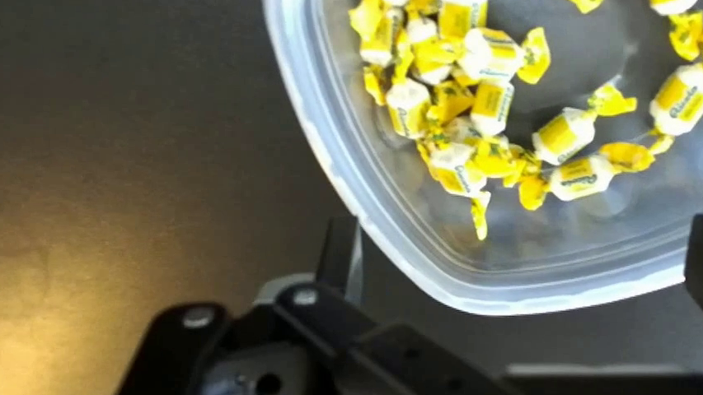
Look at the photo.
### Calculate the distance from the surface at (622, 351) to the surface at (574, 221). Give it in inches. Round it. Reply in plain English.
About 4 inches apart.

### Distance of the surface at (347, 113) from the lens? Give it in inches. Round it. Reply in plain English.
The camera is 8 inches from the surface at (347, 113).

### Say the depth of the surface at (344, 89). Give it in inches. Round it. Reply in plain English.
Around 8 inches.

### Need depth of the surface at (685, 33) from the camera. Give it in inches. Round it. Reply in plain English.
Roughly 8 inches.

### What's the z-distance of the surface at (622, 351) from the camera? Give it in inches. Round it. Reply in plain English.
Roughly 12 inches from the viewpoint.

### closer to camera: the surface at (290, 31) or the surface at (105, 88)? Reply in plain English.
Should be the surface at (290, 31).

